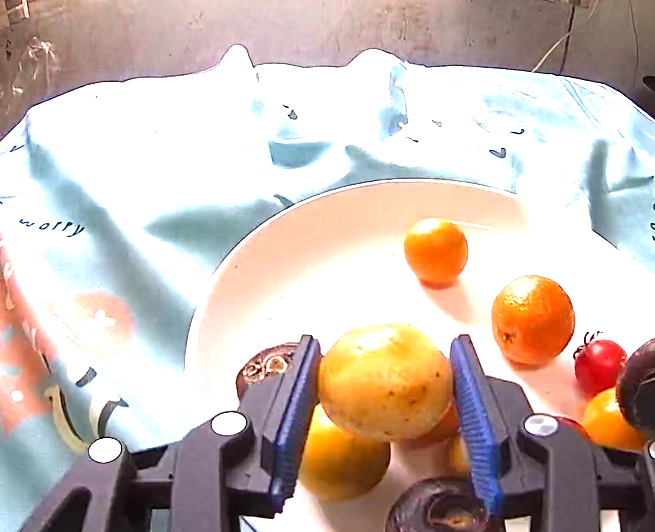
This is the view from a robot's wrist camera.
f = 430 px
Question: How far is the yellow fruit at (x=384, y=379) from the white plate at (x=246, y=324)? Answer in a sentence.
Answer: I get 12 centimetres.

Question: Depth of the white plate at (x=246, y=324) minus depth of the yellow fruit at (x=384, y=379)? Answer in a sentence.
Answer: It's 11 centimetres deeper.

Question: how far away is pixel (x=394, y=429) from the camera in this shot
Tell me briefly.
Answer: Estimated at 10 centimetres.

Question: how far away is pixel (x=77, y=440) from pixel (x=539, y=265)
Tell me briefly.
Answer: 29 centimetres

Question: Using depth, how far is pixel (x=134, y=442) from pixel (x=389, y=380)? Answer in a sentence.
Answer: It's about 10 centimetres.

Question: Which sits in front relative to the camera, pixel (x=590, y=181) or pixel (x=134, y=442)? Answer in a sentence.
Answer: That's pixel (x=134, y=442).

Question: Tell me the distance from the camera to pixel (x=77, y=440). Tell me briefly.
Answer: Looks like 16 centimetres.

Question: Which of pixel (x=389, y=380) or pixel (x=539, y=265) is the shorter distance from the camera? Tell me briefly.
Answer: Pixel (x=389, y=380), by the look of it.

